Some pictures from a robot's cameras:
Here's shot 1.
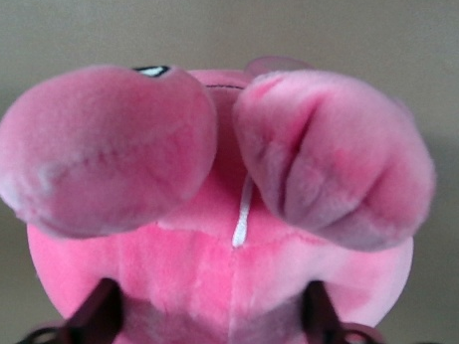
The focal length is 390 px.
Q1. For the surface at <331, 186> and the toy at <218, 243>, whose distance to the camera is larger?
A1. the toy at <218, 243>

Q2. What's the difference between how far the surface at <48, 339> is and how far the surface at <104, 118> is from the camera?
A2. 0.034 m

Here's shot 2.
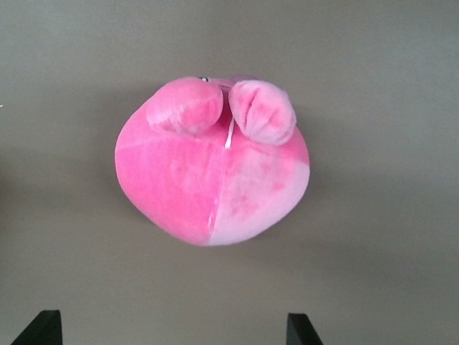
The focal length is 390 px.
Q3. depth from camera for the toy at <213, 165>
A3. 0.307 m

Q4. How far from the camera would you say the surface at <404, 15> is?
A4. 0.414 m

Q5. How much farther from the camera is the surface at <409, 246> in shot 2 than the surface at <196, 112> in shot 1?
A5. 0.383 m

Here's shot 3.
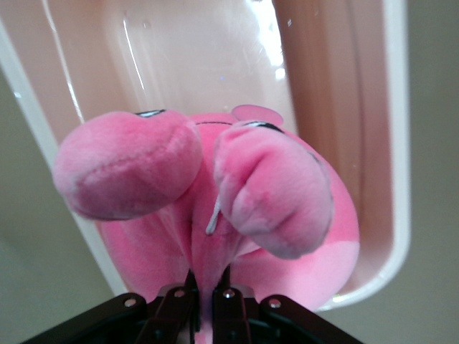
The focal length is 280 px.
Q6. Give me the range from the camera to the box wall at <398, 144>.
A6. 0.202 m

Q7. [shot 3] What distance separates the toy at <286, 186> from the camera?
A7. 0.104 m

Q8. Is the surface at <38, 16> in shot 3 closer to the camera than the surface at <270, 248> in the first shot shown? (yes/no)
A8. no

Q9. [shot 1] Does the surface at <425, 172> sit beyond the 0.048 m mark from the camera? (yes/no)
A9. yes

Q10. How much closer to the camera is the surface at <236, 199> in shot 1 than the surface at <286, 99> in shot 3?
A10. 0.187 m

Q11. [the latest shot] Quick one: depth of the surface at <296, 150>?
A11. 0.112 m

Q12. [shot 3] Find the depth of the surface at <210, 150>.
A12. 0.132 m

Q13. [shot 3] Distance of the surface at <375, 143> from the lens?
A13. 0.221 m

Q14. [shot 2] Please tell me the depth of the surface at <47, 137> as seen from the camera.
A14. 0.431 m

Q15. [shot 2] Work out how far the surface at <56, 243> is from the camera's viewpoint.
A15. 0.461 m

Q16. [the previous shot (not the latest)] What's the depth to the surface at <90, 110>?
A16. 0.425 m

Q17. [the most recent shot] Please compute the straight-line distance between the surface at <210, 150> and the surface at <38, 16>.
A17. 0.202 m

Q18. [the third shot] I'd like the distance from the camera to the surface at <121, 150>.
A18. 0.105 m

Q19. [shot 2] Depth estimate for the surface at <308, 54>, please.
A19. 0.420 m

